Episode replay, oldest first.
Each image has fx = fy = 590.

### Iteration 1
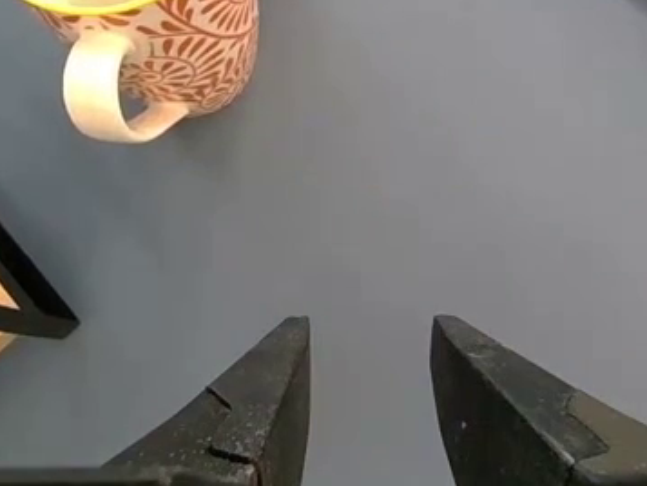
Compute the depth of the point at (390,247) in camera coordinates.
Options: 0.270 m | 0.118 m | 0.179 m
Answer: 0.270 m
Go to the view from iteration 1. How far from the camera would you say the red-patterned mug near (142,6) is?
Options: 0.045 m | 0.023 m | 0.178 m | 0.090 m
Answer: 0.178 m

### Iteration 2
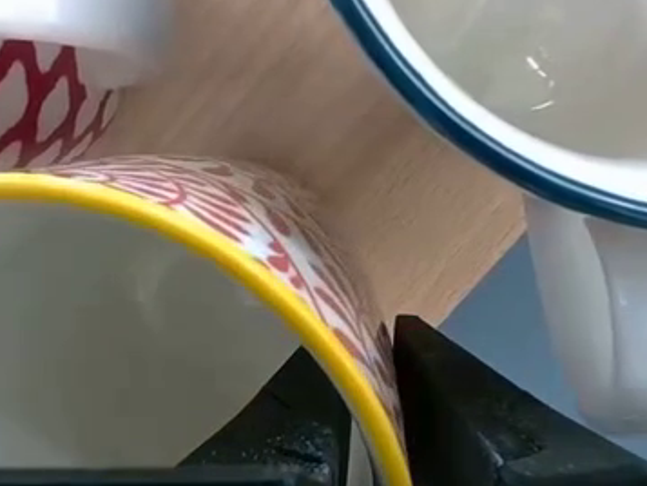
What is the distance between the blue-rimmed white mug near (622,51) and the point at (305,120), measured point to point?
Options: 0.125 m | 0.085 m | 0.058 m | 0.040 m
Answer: 0.085 m

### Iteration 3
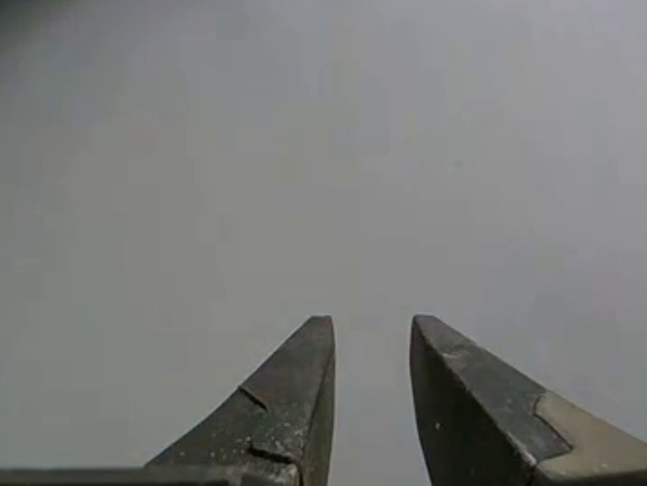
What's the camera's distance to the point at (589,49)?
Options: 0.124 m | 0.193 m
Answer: 0.193 m
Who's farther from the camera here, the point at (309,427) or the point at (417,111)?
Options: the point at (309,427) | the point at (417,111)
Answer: the point at (417,111)
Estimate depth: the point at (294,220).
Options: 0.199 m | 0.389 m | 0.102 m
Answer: 0.199 m
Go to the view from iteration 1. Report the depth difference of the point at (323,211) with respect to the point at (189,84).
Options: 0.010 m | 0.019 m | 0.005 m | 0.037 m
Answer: 0.037 m
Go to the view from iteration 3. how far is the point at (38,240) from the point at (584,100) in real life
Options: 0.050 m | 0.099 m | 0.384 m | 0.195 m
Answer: 0.195 m
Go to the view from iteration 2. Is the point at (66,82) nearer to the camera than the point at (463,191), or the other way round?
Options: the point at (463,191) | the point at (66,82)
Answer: the point at (66,82)
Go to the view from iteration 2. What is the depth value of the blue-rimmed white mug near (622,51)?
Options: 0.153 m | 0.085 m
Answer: 0.153 m
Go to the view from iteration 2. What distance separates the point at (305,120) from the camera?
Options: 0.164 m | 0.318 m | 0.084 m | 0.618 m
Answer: 0.164 m
